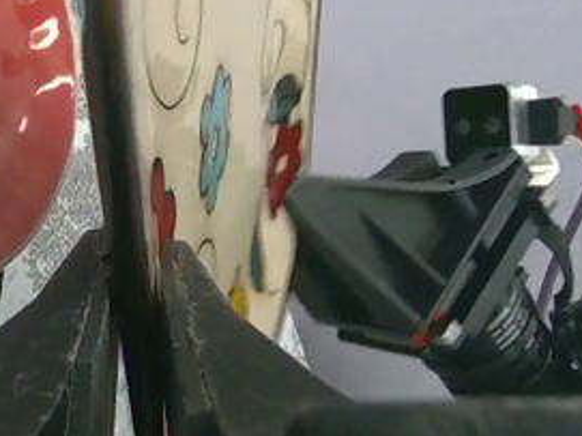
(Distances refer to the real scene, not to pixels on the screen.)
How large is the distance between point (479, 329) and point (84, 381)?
0.300m

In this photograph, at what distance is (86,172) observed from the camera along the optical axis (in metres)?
0.445

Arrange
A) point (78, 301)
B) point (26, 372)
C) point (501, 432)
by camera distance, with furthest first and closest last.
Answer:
point (78, 301) > point (26, 372) > point (501, 432)

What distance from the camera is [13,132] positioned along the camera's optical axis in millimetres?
305

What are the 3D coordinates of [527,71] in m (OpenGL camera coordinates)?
(0.166, 0.105, -0.630)

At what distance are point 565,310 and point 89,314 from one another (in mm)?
347

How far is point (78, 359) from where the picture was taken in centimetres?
9.0

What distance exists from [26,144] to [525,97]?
0.810 feet

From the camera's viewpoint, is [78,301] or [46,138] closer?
[78,301]

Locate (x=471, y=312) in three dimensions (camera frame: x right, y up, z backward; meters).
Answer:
(0.070, -0.037, -0.358)

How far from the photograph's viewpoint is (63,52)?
337mm

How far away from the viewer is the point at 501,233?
37.4 cm

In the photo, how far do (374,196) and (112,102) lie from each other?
0.246m

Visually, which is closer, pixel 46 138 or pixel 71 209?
pixel 46 138

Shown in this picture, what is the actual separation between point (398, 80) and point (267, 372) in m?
0.585

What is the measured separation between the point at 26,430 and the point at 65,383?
0.056ft

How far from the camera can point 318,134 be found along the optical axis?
679 mm

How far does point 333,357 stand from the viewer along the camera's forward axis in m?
0.725

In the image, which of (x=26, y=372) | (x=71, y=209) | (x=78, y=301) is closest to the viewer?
(x=26, y=372)

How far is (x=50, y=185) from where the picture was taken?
0.304 metres

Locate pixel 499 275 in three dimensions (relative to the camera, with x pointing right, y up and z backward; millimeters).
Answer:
(84, -23, -367)

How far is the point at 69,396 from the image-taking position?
3.13 inches

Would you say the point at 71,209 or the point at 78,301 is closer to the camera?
the point at 78,301
